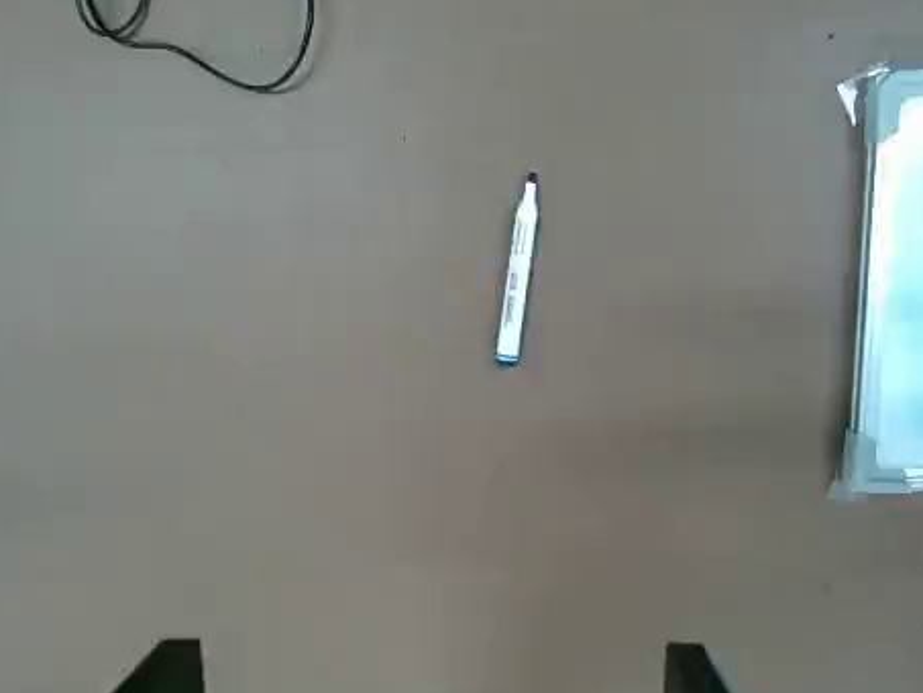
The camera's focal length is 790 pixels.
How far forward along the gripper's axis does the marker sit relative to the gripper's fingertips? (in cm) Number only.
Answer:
42.6
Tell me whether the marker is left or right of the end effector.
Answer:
right
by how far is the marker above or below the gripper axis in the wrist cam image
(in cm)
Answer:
8.5 up
